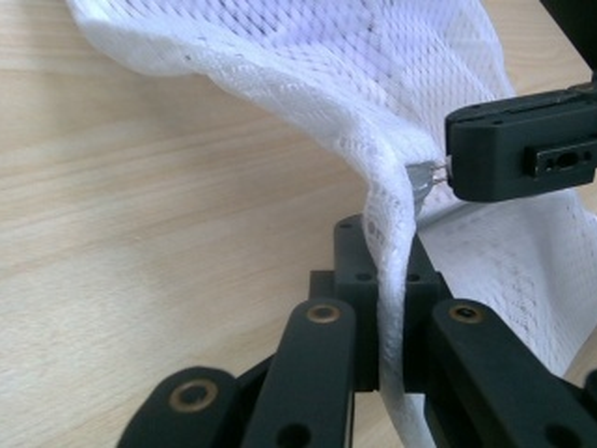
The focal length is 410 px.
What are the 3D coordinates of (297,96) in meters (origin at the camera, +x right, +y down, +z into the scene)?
(0.000, -0.033, 0.106)

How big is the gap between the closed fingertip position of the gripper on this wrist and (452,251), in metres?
0.102

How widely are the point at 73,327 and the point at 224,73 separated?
0.276ft

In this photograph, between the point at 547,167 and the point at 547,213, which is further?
the point at 547,213

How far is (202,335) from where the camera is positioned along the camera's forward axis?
0.444 ft

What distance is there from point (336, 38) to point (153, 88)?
0.094 m

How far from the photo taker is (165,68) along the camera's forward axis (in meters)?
0.128

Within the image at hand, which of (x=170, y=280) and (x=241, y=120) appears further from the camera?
(x=241, y=120)

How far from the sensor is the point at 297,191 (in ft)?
0.579

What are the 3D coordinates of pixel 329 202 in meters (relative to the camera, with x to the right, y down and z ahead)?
(0.014, -0.010, 0.181)

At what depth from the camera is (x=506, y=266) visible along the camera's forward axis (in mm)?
206

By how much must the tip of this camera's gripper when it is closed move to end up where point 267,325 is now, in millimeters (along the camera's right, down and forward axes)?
(-30, 29, 34)

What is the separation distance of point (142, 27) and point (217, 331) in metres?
0.096

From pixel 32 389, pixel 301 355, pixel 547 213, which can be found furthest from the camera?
pixel 547 213

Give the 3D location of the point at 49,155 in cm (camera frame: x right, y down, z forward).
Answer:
(-8.1, -2.2, 13.9)

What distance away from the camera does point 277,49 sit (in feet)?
0.605

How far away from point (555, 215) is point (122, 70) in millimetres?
241

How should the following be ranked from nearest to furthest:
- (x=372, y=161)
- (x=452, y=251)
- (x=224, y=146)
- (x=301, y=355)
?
(x=301, y=355)
(x=372, y=161)
(x=224, y=146)
(x=452, y=251)

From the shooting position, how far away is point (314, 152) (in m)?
0.190

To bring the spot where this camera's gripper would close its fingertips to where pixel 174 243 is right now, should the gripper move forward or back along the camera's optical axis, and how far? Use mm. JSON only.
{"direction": "forward", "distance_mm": 32}

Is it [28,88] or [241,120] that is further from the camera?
[241,120]

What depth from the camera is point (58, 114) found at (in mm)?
145

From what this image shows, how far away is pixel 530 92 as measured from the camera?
1.076ft

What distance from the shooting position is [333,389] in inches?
2.14

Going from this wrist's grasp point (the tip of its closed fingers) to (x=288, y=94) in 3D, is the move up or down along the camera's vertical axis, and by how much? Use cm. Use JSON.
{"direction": "up", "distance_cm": 4.2}

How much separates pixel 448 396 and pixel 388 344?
1.6 cm

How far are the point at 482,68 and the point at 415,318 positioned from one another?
23.0cm
